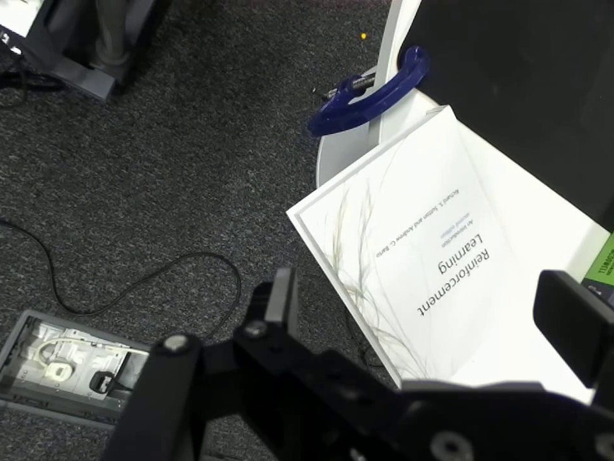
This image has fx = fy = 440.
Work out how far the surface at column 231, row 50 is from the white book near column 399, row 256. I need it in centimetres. 85.2cm
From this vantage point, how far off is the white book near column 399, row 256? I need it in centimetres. 39.9cm
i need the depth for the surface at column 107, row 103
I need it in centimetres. 98.4cm
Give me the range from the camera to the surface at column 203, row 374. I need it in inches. 4.1in
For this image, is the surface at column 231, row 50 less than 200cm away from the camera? yes
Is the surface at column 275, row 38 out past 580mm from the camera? yes
